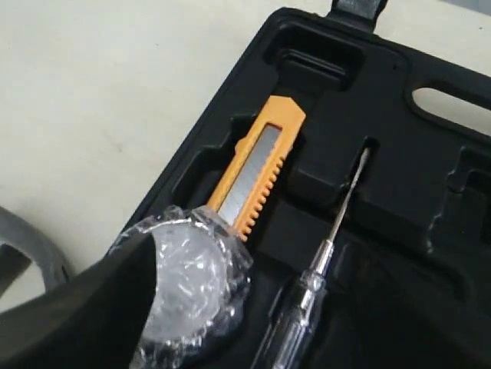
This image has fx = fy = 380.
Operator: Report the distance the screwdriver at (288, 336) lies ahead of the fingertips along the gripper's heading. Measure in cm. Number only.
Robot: 1.8
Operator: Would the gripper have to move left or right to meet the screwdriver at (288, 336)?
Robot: right
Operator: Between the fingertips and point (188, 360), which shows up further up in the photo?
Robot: the fingertips
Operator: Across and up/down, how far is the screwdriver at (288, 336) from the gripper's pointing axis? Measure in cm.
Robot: right 1.6, down 4.1
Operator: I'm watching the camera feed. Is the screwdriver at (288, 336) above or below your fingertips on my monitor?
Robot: below
